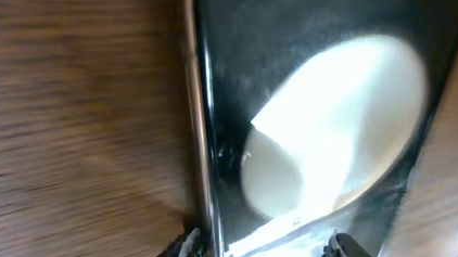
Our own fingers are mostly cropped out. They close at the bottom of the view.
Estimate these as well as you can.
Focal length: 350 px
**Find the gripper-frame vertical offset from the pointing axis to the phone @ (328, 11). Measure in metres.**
up: 0.06 m

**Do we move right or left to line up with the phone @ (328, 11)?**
right

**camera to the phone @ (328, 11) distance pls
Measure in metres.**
0.07 m

